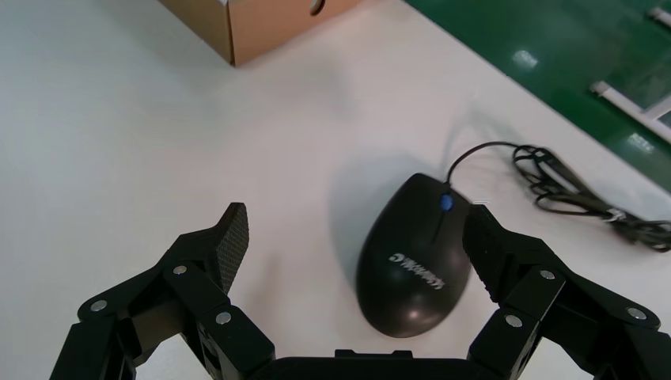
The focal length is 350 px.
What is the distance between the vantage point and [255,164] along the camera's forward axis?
240mm

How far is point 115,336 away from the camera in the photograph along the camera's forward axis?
79 millimetres

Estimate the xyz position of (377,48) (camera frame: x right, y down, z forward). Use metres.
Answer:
(0.040, -0.143, 0.340)

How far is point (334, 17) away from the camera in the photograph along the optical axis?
35.1 centimetres

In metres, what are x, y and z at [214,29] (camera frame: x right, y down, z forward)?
(-0.095, -0.127, 0.264)

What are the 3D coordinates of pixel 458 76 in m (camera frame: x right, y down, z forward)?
(0.121, -0.117, 0.343)

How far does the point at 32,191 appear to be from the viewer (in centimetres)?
19.6

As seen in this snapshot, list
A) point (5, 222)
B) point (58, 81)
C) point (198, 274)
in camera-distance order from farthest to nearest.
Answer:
point (58, 81) > point (5, 222) > point (198, 274)

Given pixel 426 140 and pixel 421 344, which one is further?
pixel 426 140

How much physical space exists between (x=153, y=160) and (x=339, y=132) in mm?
133

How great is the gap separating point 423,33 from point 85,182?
33.9cm

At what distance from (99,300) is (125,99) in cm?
20.3

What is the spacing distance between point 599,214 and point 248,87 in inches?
11.35

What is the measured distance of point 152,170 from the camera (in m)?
0.220

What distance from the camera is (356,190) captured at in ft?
0.812

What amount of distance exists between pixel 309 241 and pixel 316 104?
0.121 m

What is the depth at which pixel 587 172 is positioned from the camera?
30.7 centimetres

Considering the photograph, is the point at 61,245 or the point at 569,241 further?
the point at 569,241

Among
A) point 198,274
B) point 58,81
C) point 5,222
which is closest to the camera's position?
point 198,274

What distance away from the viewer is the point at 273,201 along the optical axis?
0.748 feet

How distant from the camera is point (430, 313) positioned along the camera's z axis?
0.181 metres

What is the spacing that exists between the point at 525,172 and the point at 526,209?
3.0 centimetres
